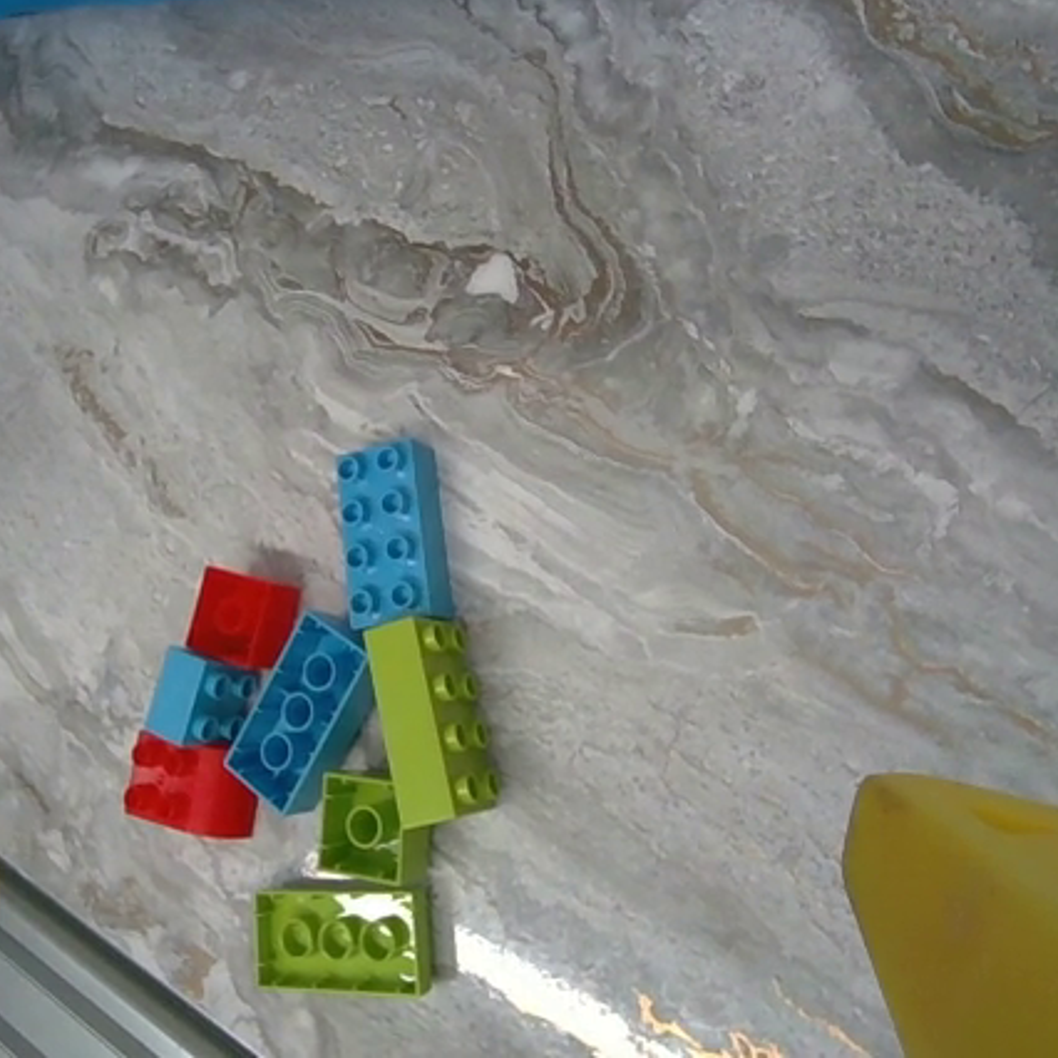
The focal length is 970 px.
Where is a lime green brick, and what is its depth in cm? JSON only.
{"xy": [428, 691], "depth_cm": 30.5}
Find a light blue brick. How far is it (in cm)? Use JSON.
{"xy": [316, 699], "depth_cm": 33.7}
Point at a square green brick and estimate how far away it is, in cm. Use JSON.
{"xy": [356, 940], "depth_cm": 32.2}
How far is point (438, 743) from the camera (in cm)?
30.0
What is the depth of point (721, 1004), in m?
0.276
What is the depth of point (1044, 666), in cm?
25.6
